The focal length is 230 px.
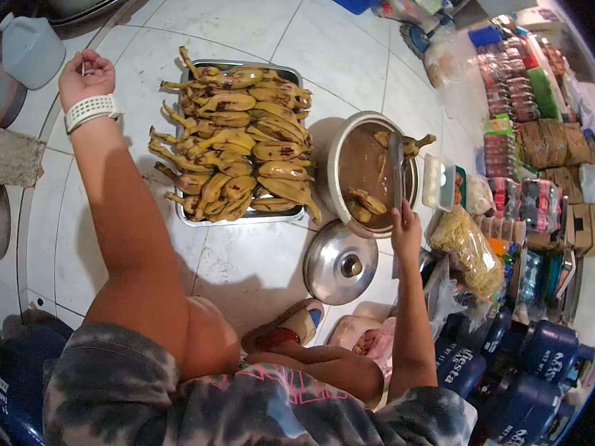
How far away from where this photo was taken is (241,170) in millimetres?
456

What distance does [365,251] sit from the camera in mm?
678

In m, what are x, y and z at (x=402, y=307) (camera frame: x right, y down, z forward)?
(0.171, 0.134, 0.325)

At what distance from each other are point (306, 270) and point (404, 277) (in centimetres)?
31.6

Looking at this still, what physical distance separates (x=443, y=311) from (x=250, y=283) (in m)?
0.840

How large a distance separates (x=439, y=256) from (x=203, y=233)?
88.4 cm

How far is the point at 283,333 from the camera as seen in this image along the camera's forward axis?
54.3 centimetres

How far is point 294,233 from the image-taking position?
58.3 cm

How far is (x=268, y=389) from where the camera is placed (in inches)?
6.29

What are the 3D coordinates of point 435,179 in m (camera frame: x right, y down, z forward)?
(0.520, -0.162, 0.740)

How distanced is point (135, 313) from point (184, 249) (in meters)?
0.346

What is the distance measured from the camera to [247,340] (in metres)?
0.544

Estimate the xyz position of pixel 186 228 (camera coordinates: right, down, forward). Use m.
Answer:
(-0.246, 0.012, 0.469)

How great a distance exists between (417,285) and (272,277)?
1.159 ft

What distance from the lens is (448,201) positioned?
2.650ft

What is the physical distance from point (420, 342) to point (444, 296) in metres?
0.724

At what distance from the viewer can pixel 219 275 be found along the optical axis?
513mm

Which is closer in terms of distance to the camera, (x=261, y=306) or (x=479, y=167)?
(x=261, y=306)

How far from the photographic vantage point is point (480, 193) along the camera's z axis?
34.66 inches
